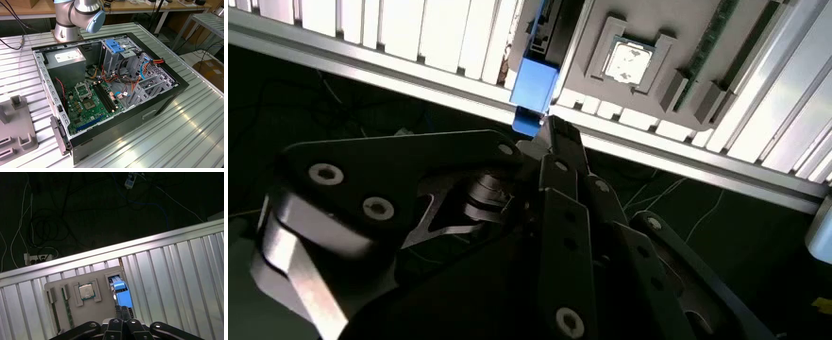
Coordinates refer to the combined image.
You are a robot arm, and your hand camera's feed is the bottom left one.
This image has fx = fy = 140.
Does the processor chip at <86, 292> measure less than 6 cm from side to side?
Answer: yep
the disk at <120, 292> vs the green memory stick at <69, 312>, which is further away
Answer: the green memory stick
